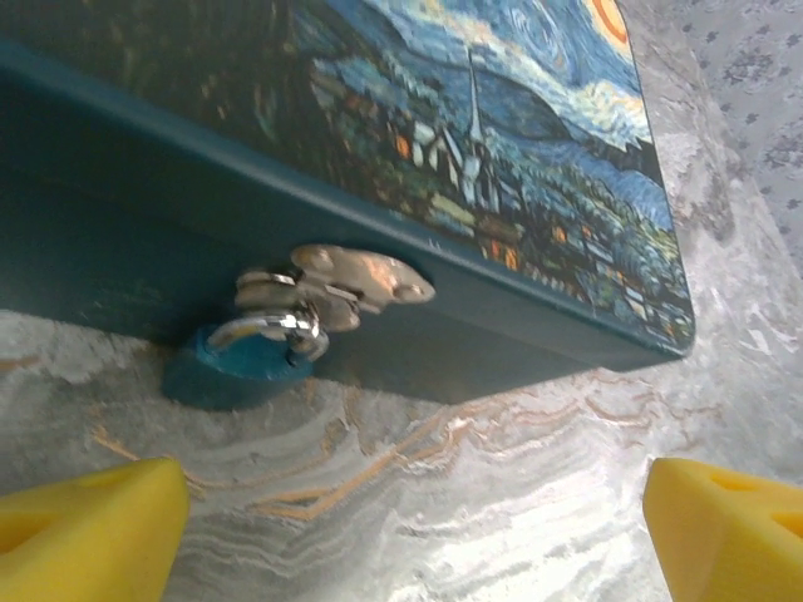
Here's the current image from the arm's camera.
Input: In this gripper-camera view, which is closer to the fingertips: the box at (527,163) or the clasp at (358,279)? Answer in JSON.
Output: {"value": "clasp"}
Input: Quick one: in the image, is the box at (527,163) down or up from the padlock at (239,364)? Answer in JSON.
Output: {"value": "up"}
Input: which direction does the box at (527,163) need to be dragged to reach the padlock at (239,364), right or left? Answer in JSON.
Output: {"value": "left"}
